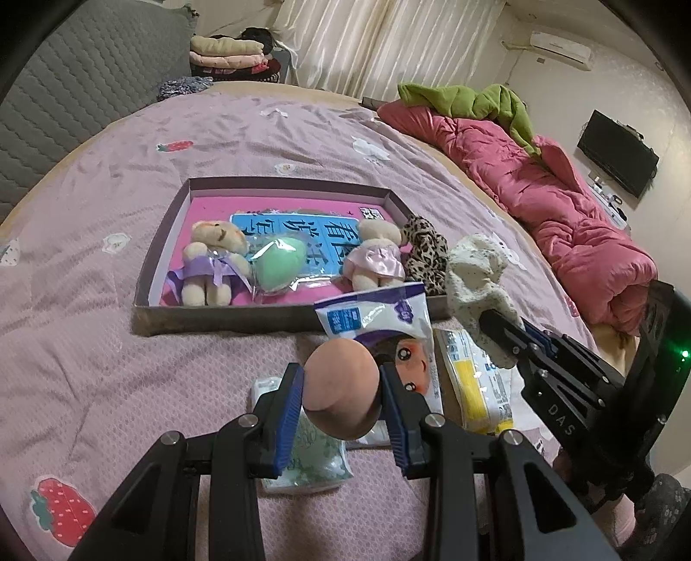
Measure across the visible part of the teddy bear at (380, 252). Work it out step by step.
Real size ≈ 5.4 cm
Edge pixels: (346, 256), (400, 251)
Size in the image = √((400 − 346)² + (256 − 251)²) = 54 px
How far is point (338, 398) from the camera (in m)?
0.101
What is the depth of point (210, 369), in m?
0.168
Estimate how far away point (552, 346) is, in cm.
14.8
